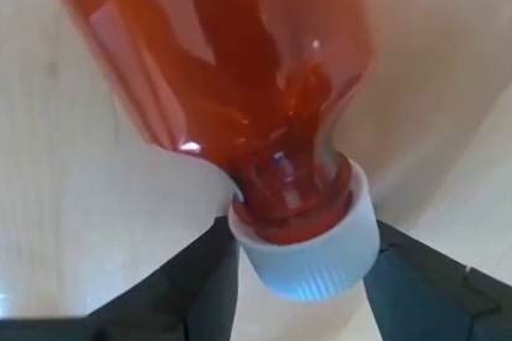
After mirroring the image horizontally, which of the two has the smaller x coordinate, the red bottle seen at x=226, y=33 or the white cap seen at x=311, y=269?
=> the white cap
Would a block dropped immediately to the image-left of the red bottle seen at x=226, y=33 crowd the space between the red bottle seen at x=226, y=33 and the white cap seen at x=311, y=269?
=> no
